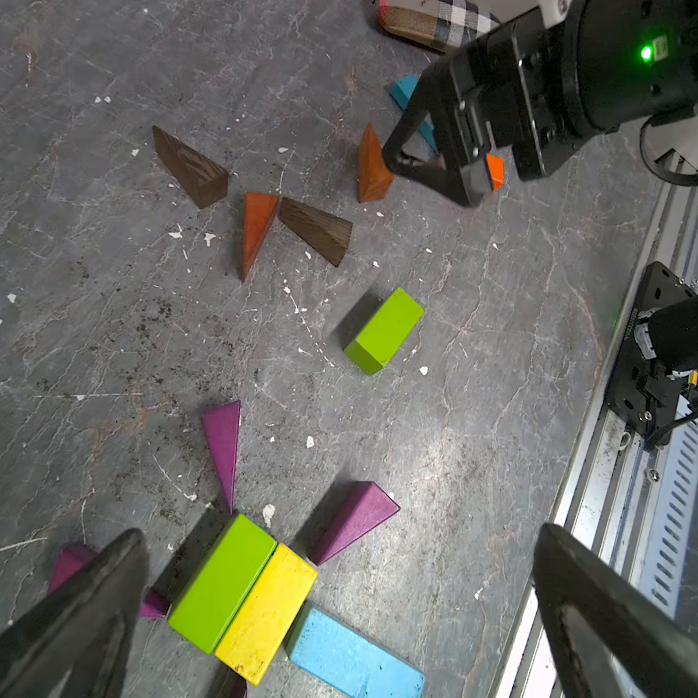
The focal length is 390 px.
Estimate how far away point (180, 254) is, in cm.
29.8
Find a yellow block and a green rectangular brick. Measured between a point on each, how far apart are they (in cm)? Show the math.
Yellow block: pixel (251, 641), depth ≈ 21.2 cm
Green rectangular brick: pixel (220, 585), depth ≈ 21.5 cm
Difference across the image ≈ 3.2 cm
Depth difference = 21.5 - 21.2 = 0.3 cm
Straight-line distance = sqrt(difference across the image^2 + depth difference^2) = sqrt(3.2^2 + 0.3^2) = 3.2 cm
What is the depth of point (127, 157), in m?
0.309
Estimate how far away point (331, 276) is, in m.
0.330
